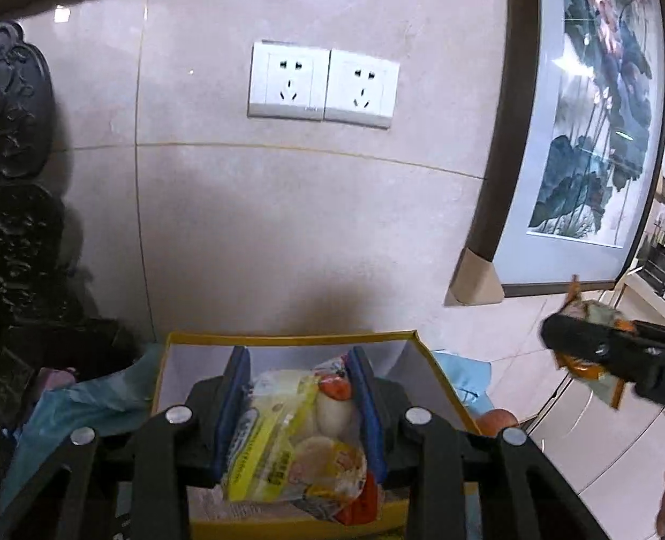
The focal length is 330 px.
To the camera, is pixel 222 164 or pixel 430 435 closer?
pixel 430 435

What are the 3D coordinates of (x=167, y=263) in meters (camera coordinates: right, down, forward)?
(-0.215, -0.009, 0.391)

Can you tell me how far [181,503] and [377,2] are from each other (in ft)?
1.468

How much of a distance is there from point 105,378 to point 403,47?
1.824ft

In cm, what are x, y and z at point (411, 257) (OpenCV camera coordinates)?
(11.9, -1.9, 48.6)

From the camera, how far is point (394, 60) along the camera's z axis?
33.6cm

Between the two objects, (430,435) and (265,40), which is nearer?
(430,435)

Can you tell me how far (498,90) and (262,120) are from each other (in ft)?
1.113

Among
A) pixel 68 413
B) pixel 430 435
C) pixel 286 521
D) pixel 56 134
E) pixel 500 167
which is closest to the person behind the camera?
pixel 430 435

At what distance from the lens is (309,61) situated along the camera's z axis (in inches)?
12.30

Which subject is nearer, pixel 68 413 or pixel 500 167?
pixel 68 413

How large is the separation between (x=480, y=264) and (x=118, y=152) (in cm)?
52.0

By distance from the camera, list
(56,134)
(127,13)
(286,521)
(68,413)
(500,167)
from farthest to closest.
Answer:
(500,167)
(68,413)
(56,134)
(127,13)
(286,521)

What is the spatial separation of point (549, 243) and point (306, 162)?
466mm

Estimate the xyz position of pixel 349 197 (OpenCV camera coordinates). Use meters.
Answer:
(0.022, -0.093, 0.413)

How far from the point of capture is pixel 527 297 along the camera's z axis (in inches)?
24.48

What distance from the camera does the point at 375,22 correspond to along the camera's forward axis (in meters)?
0.306

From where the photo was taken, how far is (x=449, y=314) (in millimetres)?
573

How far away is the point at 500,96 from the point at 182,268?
0.514 meters

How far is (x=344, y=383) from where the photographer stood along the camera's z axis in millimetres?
105

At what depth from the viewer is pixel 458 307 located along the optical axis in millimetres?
569

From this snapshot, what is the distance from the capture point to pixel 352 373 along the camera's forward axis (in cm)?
10.9

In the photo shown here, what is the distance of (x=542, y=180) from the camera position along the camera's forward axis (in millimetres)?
439
